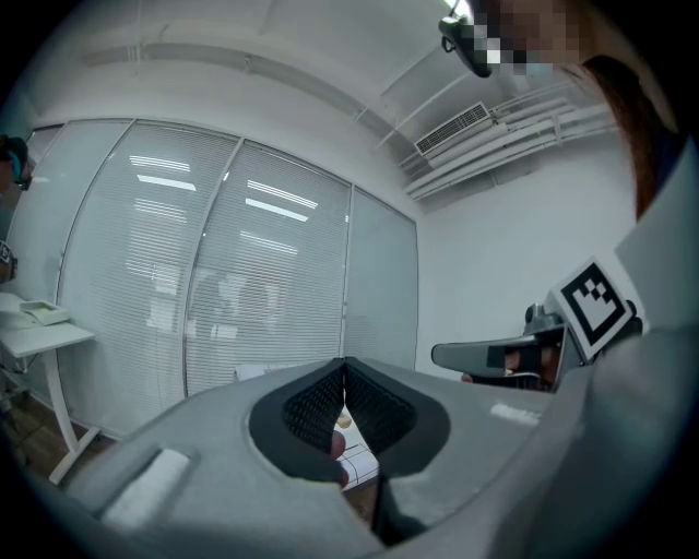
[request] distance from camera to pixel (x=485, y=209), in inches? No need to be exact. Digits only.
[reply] 59
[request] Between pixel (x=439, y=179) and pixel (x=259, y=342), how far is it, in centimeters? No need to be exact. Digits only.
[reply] 246
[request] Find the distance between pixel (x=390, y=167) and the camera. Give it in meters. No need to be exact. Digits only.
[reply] 1.95
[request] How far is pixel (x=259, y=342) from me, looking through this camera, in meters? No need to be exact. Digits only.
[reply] 0.92
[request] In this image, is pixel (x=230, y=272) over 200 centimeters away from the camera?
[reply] No
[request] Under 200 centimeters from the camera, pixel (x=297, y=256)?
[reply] Yes
